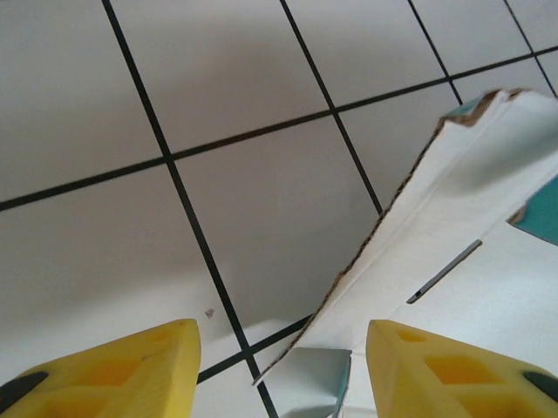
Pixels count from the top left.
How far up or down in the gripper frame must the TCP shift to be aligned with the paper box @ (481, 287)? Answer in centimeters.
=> down: 5.9 cm
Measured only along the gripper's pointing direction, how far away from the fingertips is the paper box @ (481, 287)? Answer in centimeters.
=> 9.4 cm
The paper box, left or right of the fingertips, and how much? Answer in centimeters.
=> right: 12.0 cm
